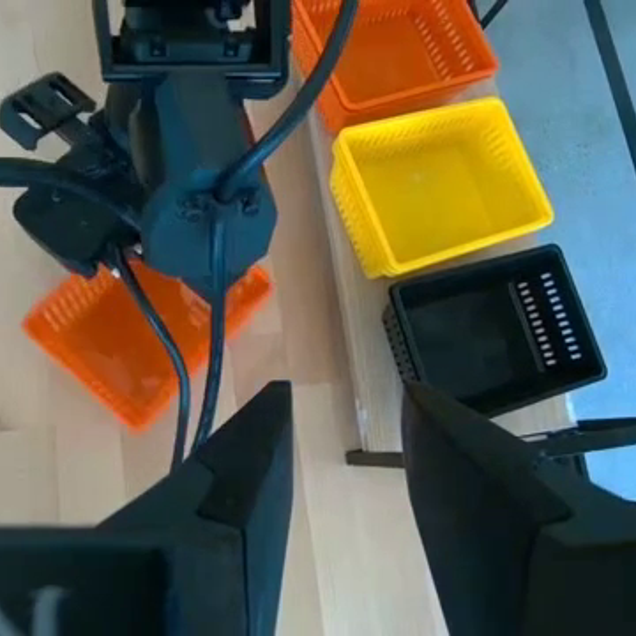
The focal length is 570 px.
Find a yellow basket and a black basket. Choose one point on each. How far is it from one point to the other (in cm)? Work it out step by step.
Yellow basket: at (437, 191), depth: about 49.8 cm
Black basket: at (488, 333), depth: about 49.1 cm
Offset across the image: about 13.1 cm
Depth offset = 49.8 - 49.1 = 0.7 cm
Total distance = sqrt(offset across the image^2 + depth offset^2) = sqrt(13.1^2 + 0.7^2) = 13.1 cm
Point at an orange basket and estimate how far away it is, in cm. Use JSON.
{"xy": [89, 325], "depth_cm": 45.7}
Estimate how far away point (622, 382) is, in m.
1.562
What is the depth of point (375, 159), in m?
0.478
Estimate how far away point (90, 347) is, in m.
0.454
